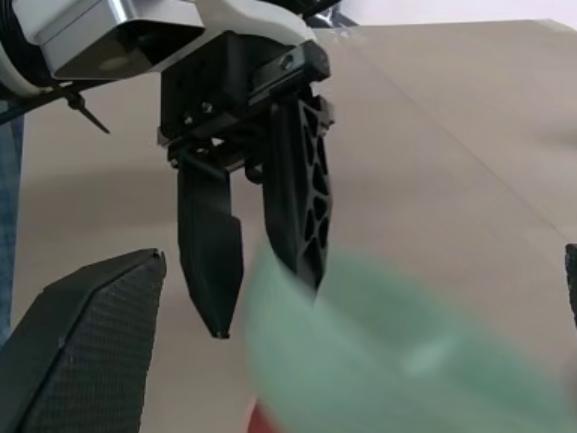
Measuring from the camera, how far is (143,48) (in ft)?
0.715

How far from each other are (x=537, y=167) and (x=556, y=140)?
0.066 meters

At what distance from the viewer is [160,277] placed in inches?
4.04

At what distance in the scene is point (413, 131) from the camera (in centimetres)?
56.3

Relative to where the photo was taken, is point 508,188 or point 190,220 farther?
point 508,188

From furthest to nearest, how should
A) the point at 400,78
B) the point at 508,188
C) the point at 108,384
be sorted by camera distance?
the point at 400,78
the point at 508,188
the point at 108,384

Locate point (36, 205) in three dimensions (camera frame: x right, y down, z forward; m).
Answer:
(-0.180, -0.008, 0.428)

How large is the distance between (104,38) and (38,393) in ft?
0.544

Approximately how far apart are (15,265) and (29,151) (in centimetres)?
14.6

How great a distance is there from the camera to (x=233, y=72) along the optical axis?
0.234 meters

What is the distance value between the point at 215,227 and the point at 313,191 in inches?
1.75

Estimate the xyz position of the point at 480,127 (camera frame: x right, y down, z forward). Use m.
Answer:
(0.191, -0.089, 0.581)

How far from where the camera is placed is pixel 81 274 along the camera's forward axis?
0.085 meters

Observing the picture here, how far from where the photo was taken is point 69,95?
0.326 m

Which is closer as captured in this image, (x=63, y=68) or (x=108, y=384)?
(x=108, y=384)

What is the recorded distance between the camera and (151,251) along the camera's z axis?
3.95 inches

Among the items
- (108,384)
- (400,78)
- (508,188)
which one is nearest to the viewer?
(108,384)

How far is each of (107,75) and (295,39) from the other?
8.0 centimetres

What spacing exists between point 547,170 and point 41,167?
43.0cm

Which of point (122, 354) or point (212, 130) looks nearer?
point (122, 354)

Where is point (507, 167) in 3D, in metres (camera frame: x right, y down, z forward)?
(0.196, -0.044, 0.521)

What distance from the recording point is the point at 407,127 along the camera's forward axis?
0.570 m

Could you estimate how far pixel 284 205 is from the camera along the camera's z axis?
0.228m
